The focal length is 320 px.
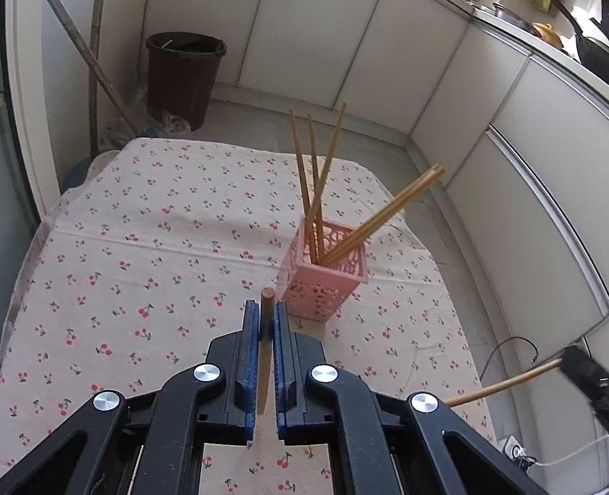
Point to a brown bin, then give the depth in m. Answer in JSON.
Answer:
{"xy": [185, 75], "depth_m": 0.794}

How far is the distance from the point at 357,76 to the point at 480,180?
0.62 metres

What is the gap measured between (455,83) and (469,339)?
961 millimetres

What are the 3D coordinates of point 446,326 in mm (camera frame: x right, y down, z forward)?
(227, 125, 465)

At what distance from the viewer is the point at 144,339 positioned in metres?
0.30

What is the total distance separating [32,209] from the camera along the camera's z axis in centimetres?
31.2

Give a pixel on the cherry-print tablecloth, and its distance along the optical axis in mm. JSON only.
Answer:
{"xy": [164, 268], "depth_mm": 361}

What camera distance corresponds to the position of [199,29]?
0.91 meters

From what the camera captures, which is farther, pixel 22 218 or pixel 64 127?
pixel 64 127

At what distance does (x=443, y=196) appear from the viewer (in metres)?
1.19

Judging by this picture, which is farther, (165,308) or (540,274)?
(540,274)

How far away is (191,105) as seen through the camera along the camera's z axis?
89.1 cm

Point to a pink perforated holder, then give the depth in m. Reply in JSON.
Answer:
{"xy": [324, 281], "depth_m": 0.332}

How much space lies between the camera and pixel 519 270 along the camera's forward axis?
0.79 metres

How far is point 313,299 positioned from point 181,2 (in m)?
1.09

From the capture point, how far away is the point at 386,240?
1.737ft

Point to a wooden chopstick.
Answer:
[266, 351]

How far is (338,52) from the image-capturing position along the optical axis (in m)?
1.06

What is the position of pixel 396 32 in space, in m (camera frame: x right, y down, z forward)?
(0.379, -0.810, 0.994)

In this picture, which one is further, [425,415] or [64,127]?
[64,127]

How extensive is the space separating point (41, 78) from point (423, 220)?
45.71 inches
